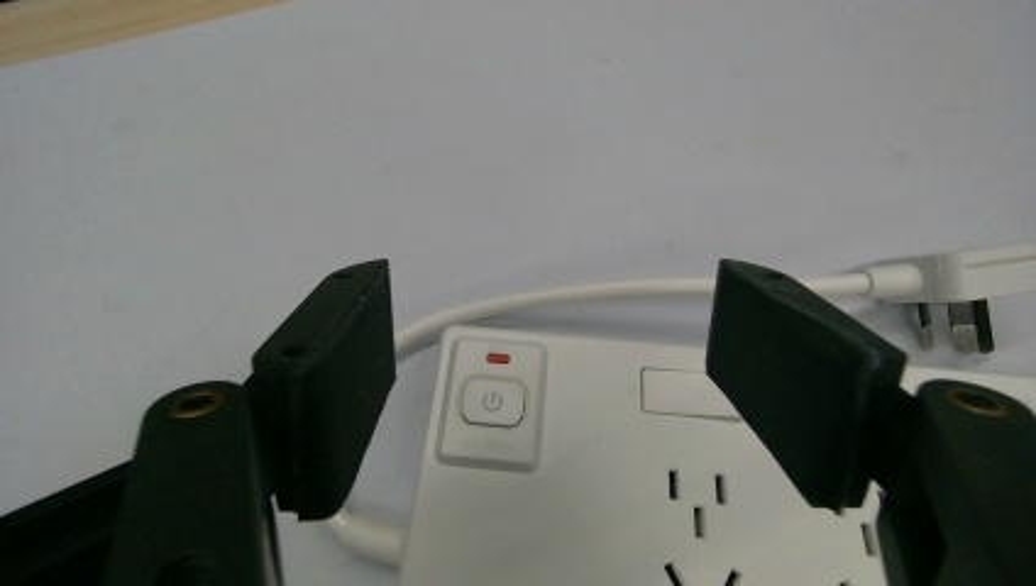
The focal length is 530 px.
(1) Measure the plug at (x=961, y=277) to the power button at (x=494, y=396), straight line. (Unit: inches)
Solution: Approximately 6.0 inches.
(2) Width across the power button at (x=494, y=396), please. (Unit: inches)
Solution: I'd say 0.7 inches.
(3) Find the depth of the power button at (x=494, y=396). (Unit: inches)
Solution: Around 6.1 inches.
